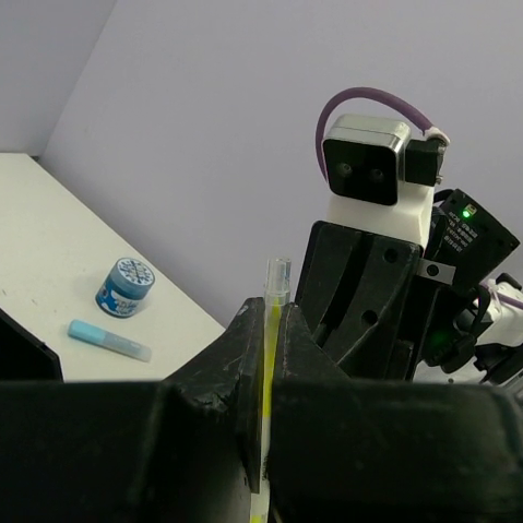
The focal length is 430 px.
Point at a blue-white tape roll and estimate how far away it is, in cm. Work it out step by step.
Position in the image: (130, 278)
Opposite edges: (109, 313), (141, 262)
Apparent size = √((141 - 109)² + (313 - 262)²) = 60 px
Physical size ≈ 9.0 cm
Depth = focal length · physical size / apparent size = 430 · 9.0 / 60 = 64.5 cm
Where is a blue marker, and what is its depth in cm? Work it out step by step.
Position in the image: (81, 330)
Opposite edges: (69, 326), (150, 355)
Apparent size = √((150 - 69)² + (355 - 326)²) = 86 px
Physical size ≈ 11.8 cm
Depth = focal length · physical size / apparent size = 430 · 11.8 / 86 = 59.0 cm
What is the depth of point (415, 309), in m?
0.233
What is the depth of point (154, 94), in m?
0.792
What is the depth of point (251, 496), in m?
0.093
